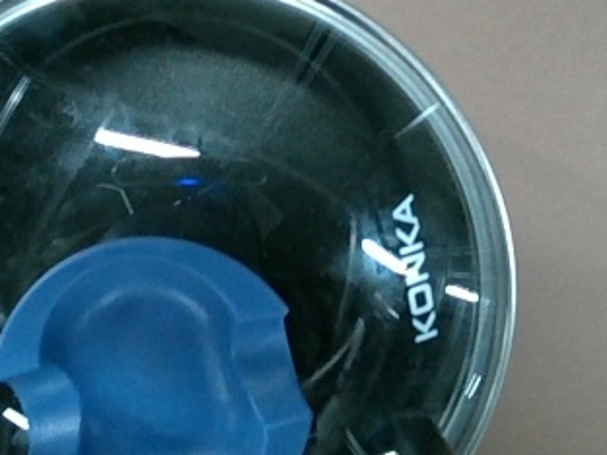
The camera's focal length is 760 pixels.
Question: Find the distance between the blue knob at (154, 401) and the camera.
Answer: 152 millimeters

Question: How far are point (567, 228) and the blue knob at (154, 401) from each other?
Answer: 195 millimeters

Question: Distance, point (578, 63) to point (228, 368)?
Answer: 194 millimeters

